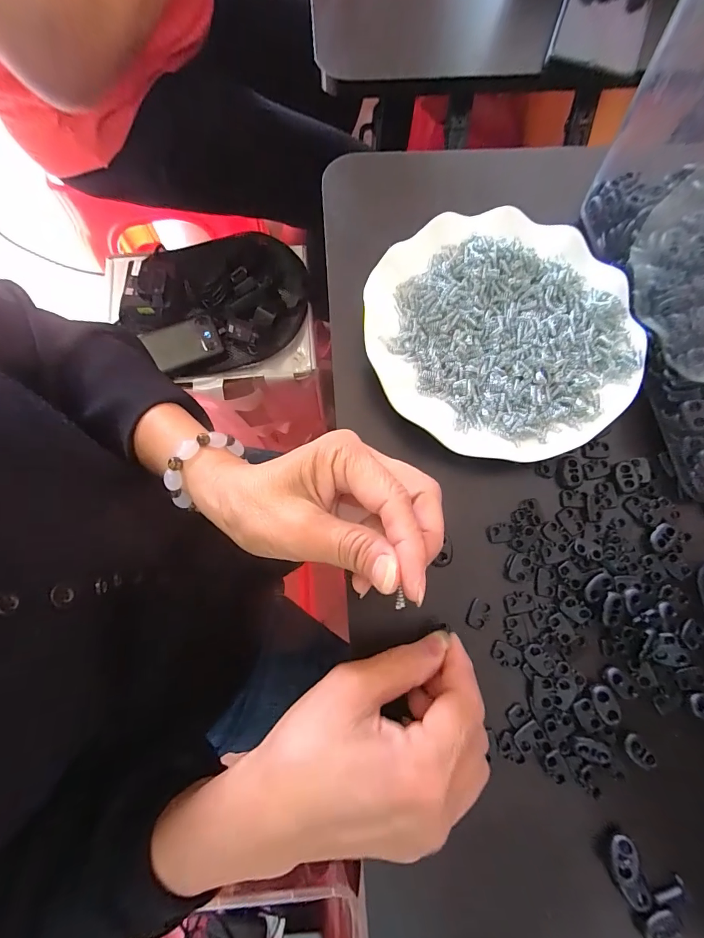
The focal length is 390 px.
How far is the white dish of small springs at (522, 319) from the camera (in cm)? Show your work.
Endpoints: (363, 334), (647, 334)
Real size: about 19.4 cm
Size in pixels = 647 - 363 = 284 px
Distance from the camera = focal length * real size / size in pixels = 390 * 19.4 / 284 = 26.6 cm
